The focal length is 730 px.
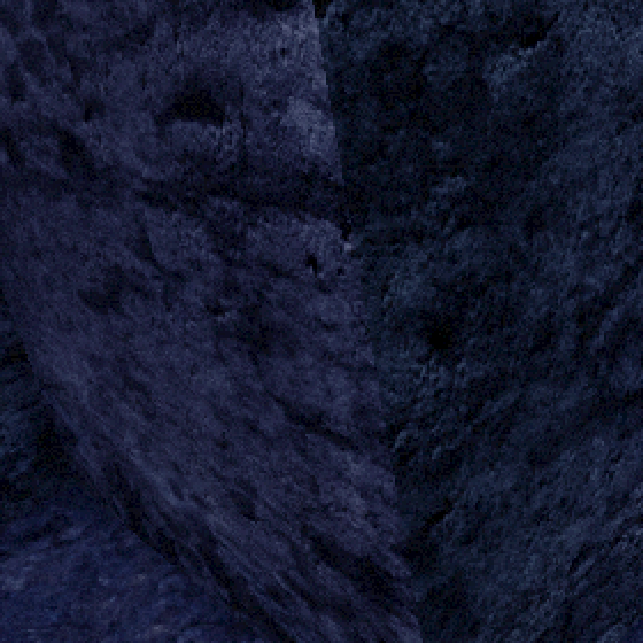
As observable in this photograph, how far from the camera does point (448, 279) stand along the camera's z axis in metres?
1.61

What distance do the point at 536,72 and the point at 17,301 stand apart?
243cm

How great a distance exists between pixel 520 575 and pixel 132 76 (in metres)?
1.58

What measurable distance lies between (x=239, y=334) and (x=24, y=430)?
219cm

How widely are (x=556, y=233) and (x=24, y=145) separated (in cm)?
168

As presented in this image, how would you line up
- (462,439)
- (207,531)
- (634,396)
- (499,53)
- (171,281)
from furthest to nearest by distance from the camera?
(207,531) > (634,396) > (171,281) > (462,439) > (499,53)

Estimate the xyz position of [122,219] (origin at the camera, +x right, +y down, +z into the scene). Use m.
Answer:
(-0.58, -0.29, 2.08)

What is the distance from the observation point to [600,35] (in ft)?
5.87

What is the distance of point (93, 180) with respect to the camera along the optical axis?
2123mm

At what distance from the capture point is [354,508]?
69.4 inches

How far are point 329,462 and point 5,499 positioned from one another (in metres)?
2.46

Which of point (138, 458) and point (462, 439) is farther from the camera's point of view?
point (138, 458)

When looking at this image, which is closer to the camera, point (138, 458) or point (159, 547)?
point (138, 458)

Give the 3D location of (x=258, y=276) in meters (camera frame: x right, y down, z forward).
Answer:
(-0.15, -0.10, 1.68)

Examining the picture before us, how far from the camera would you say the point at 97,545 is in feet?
10.6

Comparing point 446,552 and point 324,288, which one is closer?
point 324,288

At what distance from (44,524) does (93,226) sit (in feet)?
6.25

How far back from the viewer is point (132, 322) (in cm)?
232

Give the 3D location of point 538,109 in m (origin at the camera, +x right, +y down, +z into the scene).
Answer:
(0.42, -0.42, 1.70)

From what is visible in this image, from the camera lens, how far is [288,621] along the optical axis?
2317 mm

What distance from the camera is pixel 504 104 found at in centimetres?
162

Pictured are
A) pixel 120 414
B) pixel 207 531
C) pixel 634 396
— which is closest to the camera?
pixel 634 396

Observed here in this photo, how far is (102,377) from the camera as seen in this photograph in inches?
108
